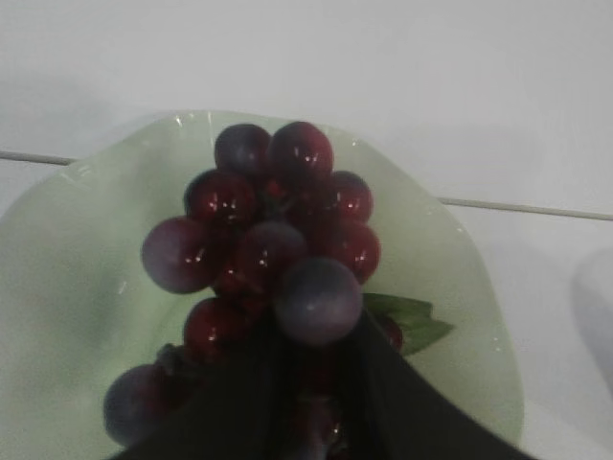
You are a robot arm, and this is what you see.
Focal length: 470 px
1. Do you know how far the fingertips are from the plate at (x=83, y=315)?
11.9 cm
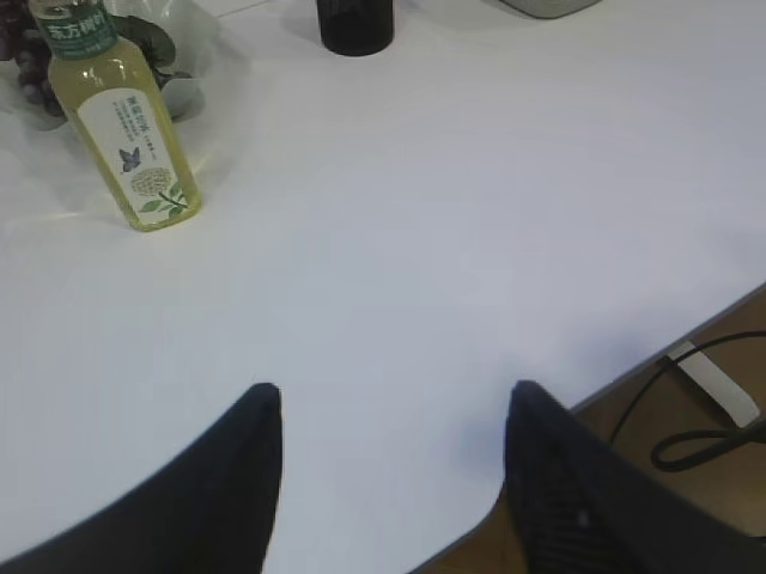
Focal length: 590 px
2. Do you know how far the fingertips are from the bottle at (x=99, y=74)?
34.6 cm
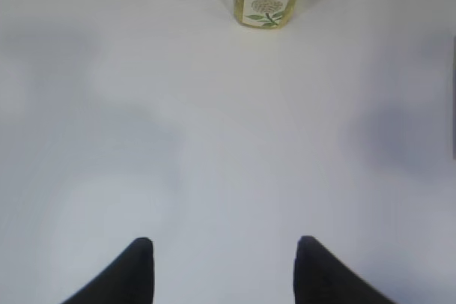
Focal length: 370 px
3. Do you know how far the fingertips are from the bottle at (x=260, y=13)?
29.9 cm
